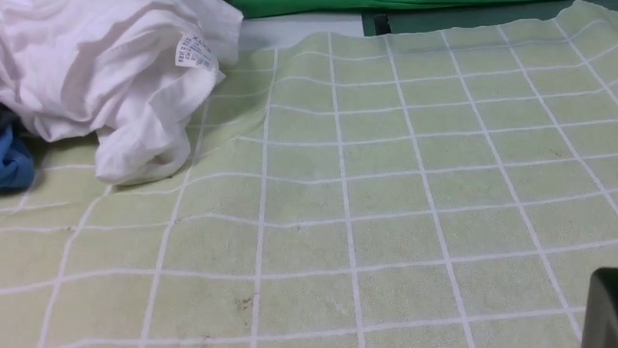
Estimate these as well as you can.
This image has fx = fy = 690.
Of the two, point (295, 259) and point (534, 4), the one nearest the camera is point (295, 259).
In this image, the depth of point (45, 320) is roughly 340 mm.
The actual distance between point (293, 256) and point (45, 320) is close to 118 mm.
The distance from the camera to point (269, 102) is 488 mm.
